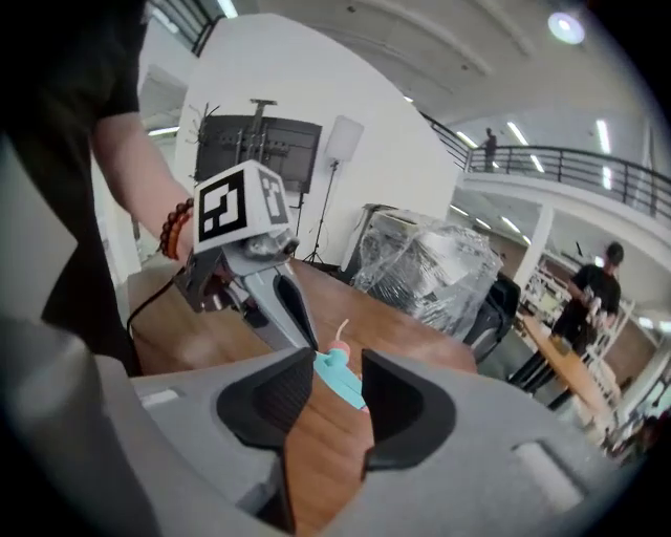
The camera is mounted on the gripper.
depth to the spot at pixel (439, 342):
0.408 m
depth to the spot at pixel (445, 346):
0.395 m
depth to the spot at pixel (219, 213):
0.097 m
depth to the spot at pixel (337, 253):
1.907 m
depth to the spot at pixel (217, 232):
0.097 m
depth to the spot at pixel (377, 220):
0.750 m
